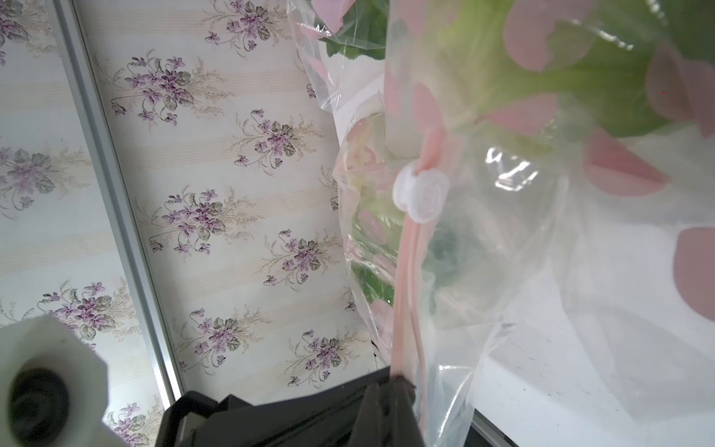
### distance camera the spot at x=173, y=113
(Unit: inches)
Approximately 23.3 in

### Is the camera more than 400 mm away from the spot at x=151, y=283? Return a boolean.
True

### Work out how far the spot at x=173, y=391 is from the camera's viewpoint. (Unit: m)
Approximately 0.561 m

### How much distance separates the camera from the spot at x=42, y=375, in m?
Approximately 0.083 m

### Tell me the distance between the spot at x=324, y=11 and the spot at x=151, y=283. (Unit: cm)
Approximately 52.7 cm

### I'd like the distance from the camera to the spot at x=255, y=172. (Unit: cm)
Approximately 63.5 cm

